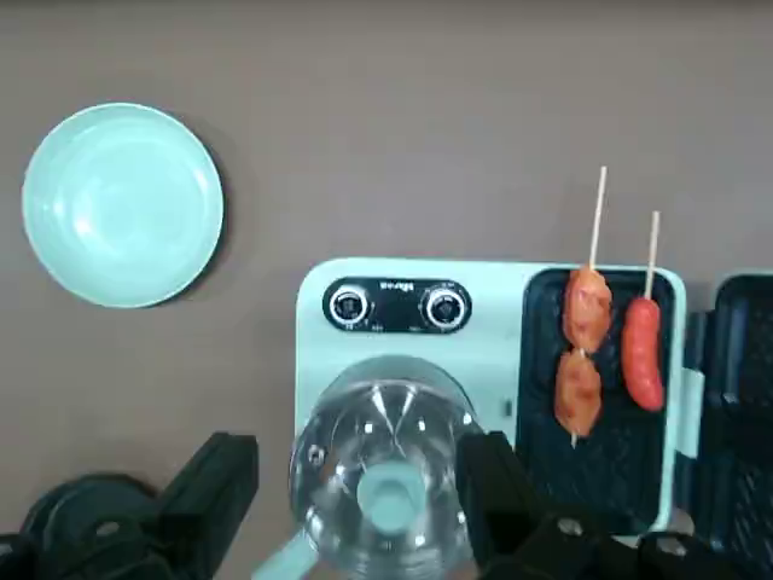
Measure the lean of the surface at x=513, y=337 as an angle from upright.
roughly 87 degrees
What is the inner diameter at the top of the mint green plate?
roughly 19.1 cm
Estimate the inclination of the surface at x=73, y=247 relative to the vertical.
roughly 74 degrees
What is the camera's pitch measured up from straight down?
roughly 3 degrees
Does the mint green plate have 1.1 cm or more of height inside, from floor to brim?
yes
